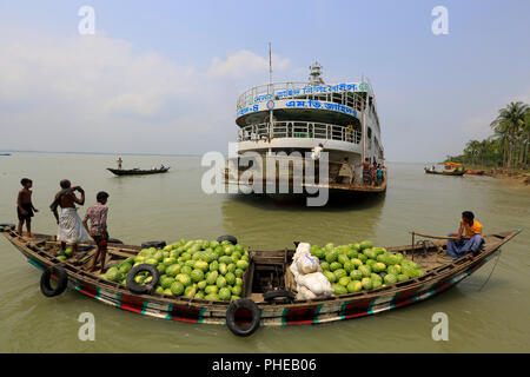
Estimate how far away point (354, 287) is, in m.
4.15
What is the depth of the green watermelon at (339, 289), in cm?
407.8
